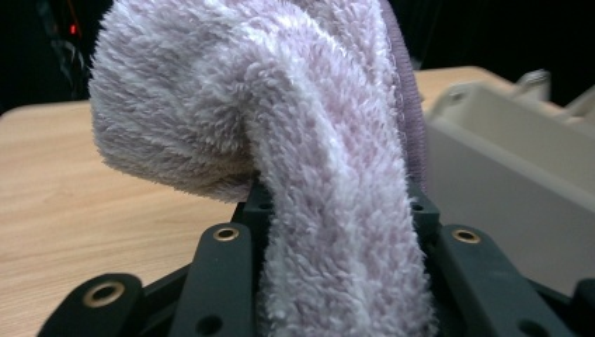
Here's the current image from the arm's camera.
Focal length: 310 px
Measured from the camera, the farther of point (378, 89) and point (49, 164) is point (49, 164).
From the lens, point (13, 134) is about 34 cm away.
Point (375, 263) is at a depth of 7 cm.
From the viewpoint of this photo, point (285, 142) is 8 cm away.
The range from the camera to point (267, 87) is 8 cm.
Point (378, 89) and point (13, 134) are 43 cm apart.
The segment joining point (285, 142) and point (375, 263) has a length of 4 cm.
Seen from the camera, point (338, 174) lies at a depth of 7 cm.
